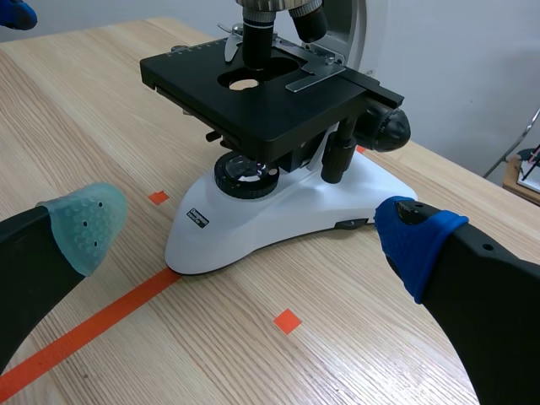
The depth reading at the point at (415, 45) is 1164 mm.
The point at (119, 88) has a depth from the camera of 572 mm.
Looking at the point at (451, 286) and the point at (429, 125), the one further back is the point at (429, 125).
